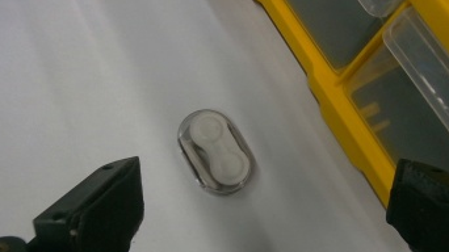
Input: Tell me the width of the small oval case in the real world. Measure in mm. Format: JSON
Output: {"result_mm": 40}
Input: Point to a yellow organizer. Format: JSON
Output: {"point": [352, 139]}
